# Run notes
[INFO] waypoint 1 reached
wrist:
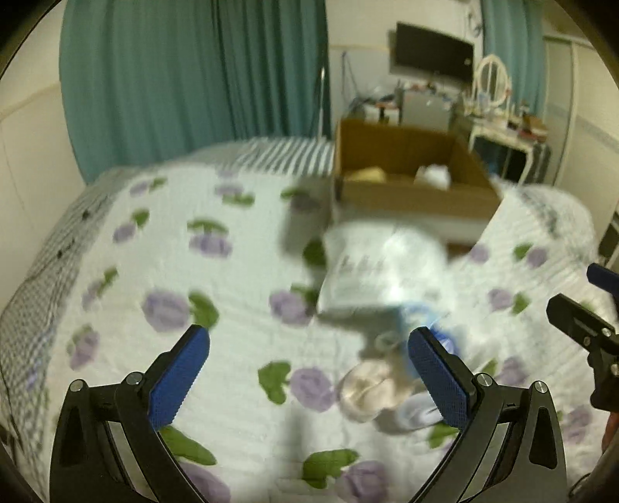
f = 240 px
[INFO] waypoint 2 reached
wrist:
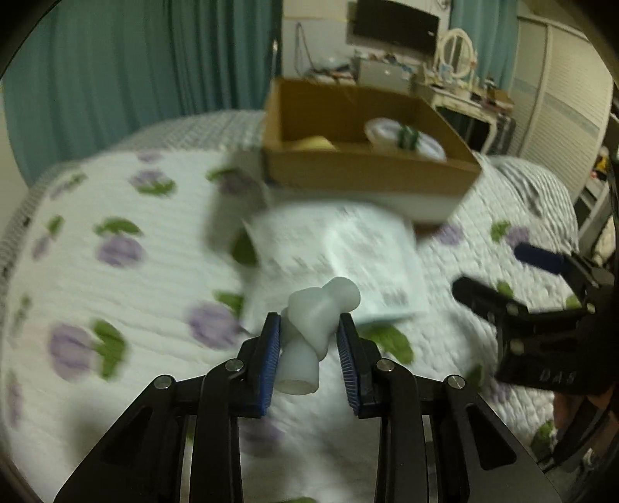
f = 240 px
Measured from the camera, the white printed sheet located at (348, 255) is 18 centimetres away.
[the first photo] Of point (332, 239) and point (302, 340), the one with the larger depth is point (332, 239).
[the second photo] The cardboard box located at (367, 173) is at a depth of 18 centimetres.
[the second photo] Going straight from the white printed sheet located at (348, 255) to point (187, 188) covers 21 centimetres.
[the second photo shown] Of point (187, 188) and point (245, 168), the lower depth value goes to point (187, 188).
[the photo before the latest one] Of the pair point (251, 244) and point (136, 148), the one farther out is point (136, 148).
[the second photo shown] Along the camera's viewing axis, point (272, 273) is 18 centimetres out.
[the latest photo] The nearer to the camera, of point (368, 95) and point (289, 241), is point (289, 241).
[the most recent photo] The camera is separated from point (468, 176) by 19 centimetres.
